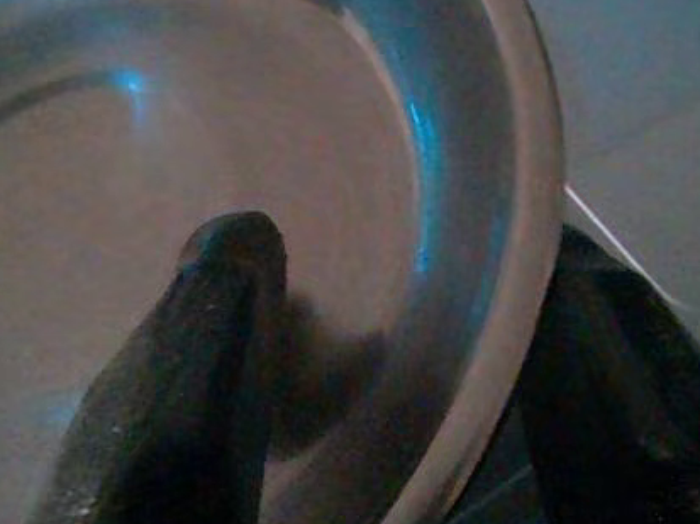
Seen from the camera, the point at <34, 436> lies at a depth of eleven centimetres.
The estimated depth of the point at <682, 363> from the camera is seven centimetres.
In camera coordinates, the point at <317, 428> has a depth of ten centimetres.
